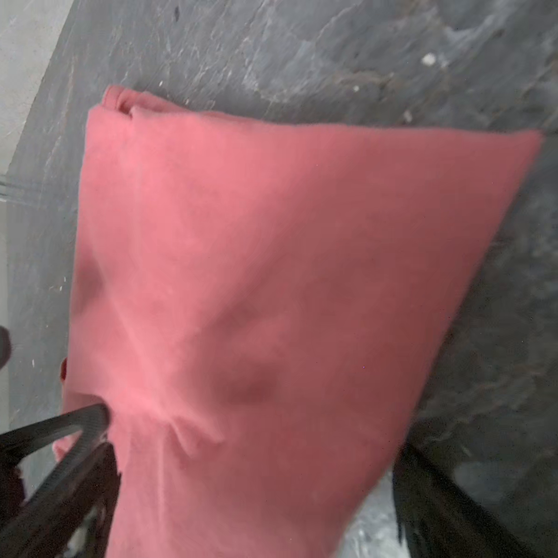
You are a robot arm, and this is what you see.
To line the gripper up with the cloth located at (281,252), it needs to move 0.4 inches to the right.
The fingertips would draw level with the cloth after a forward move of 1.7 inches.
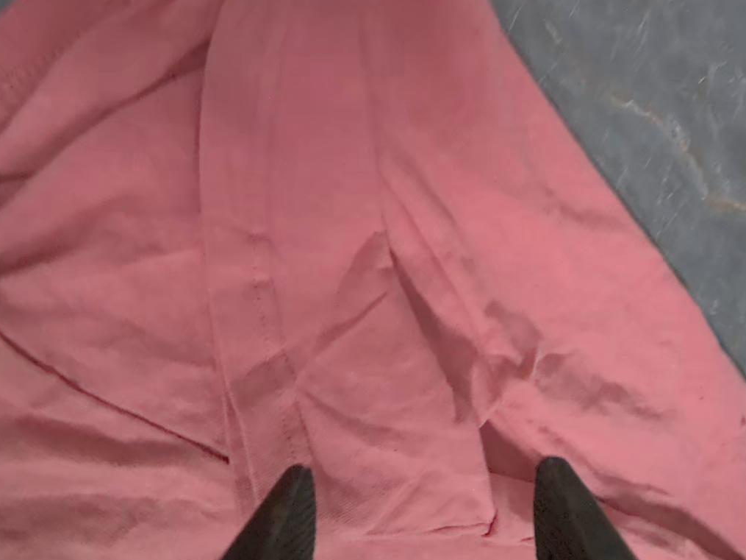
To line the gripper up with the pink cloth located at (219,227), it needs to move 2.8 inches to the left.
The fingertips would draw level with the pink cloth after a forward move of 3.5 inches.
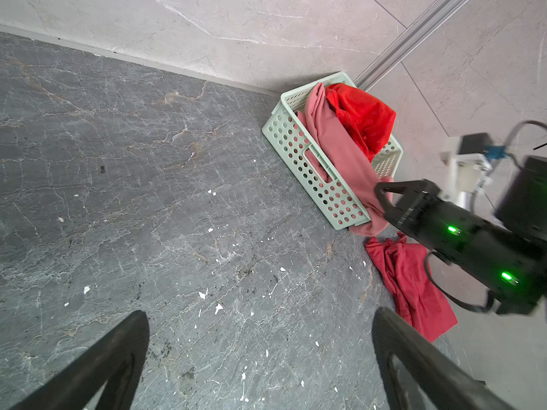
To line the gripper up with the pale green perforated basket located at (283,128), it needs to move 1.7 inches to the right.
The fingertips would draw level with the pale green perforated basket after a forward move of 13.8 inches.
